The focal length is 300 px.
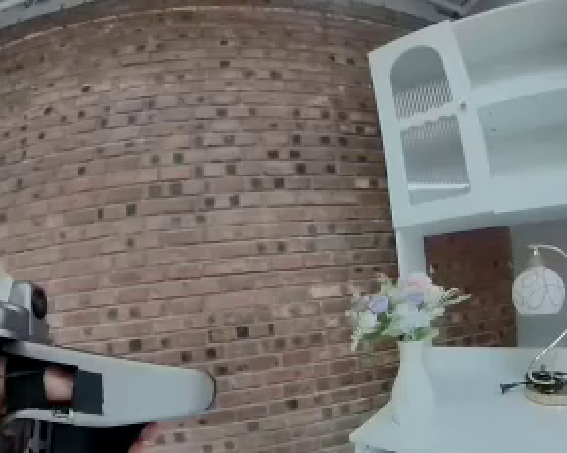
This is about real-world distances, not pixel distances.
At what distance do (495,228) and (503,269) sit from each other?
0.210 meters

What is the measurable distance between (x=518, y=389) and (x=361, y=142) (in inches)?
42.57

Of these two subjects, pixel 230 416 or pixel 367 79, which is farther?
pixel 367 79

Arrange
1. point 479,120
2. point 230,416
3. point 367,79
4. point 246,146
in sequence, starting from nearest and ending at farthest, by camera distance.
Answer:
point 479,120 → point 230,416 → point 246,146 → point 367,79

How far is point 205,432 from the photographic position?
35.14 inches

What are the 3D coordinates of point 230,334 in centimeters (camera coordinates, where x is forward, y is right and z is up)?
(99.3, -19.3, -37.1)

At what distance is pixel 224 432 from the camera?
90.2cm

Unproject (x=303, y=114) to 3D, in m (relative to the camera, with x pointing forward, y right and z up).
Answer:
(1.234, 0.074, 0.458)

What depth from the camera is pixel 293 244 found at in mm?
1099

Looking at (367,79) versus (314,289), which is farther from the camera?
(367,79)

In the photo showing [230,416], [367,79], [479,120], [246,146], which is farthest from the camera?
[367,79]

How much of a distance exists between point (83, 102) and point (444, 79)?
1.304 m

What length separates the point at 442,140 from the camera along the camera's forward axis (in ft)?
2.743

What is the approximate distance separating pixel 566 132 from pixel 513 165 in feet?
0.724

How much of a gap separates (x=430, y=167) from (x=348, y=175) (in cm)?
39.2

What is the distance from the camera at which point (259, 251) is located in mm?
1075

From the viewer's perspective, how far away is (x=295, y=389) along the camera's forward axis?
97.4cm

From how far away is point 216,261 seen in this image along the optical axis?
104.7 centimetres

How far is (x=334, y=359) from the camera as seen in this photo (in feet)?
3.344

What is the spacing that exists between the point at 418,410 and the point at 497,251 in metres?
1.078

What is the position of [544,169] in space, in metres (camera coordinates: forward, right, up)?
(0.804, 0.850, 0.245)

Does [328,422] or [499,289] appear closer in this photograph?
[328,422]

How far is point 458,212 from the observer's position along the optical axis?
30.13 inches
